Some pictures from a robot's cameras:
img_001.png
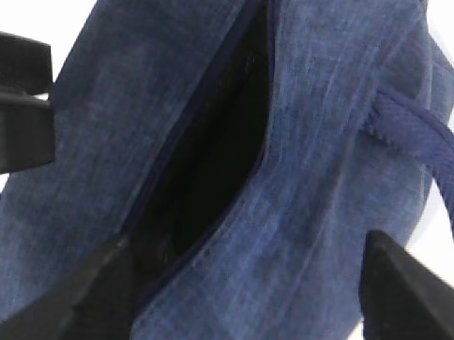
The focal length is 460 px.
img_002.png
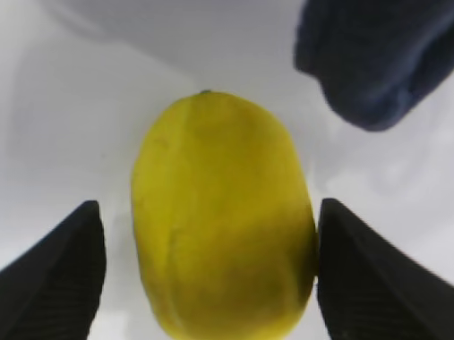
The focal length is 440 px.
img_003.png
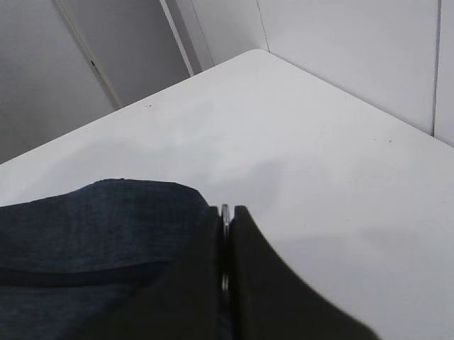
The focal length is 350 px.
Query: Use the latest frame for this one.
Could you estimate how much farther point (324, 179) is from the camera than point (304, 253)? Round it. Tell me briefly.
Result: Roughly 7 centimeters.
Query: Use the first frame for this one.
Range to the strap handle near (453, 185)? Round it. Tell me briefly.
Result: The camera is 14 centimeters from the strap handle near (453, 185).
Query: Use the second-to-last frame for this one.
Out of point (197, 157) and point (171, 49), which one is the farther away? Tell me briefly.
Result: Point (171, 49), by depth.
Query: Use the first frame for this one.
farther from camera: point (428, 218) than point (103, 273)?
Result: Yes
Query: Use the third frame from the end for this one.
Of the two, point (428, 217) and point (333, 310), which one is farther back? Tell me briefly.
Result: Point (428, 217), it's more distant.
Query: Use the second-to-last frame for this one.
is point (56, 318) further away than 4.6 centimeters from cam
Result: Yes
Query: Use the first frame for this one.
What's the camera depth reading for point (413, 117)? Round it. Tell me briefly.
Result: 15 centimeters.
